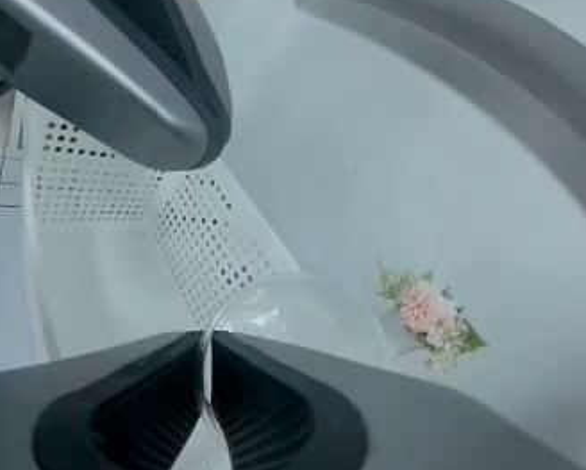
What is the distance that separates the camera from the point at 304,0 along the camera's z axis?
776mm

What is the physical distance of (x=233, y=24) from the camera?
2.400ft

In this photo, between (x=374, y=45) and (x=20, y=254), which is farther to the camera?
(x=374, y=45)

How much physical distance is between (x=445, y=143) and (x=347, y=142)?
241 millimetres

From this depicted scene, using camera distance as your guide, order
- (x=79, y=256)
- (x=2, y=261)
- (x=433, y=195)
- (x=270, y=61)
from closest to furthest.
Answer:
1. (x=2, y=261)
2. (x=79, y=256)
3. (x=433, y=195)
4. (x=270, y=61)

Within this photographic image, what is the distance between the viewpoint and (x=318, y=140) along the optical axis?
0.754 metres

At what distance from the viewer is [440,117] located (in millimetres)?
569

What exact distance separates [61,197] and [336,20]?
0.891 meters

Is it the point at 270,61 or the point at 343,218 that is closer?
the point at 343,218

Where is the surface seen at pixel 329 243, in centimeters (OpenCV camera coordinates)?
(9.5, 2.4, 72.7)

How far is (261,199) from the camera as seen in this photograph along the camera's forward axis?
0.878m

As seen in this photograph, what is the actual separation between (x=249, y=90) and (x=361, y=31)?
0.457 metres

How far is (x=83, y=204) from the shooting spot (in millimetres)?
321

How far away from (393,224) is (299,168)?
0.314 m

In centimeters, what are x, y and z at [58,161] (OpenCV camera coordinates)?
(-29.2, -8.8, 24.6)

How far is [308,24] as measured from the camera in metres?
0.771

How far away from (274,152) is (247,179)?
5.52 inches

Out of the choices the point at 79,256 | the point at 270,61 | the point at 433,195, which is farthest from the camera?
the point at 270,61

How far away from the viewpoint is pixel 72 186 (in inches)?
11.33

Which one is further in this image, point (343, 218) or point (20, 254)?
point (343, 218)

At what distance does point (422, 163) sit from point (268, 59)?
0.664 metres

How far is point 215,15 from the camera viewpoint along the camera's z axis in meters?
0.765

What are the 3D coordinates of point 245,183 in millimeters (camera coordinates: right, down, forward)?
(-162, -181, 924)
